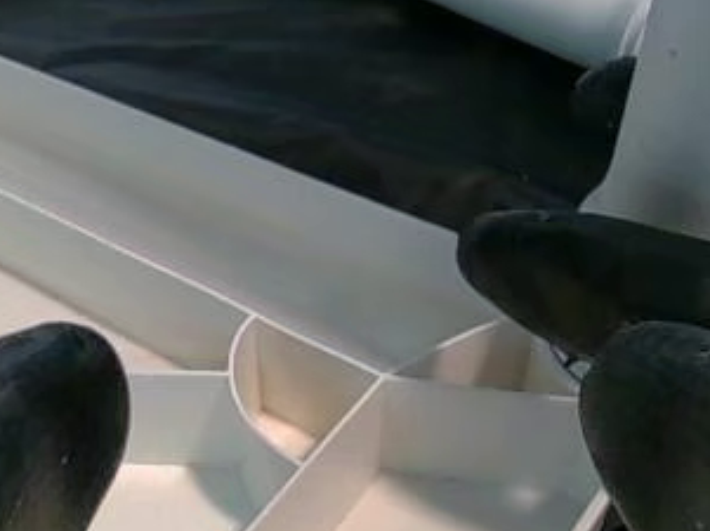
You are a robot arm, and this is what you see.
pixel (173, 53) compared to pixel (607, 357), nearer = pixel (607, 357)
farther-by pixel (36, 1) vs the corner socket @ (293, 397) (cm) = 21
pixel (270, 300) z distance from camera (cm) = 27
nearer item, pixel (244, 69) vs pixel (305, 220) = pixel (305, 220)
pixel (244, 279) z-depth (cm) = 28
